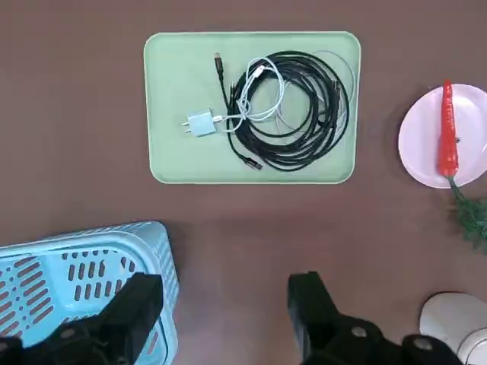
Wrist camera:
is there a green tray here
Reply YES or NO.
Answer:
YES
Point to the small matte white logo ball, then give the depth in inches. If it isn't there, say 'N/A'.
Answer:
N/A
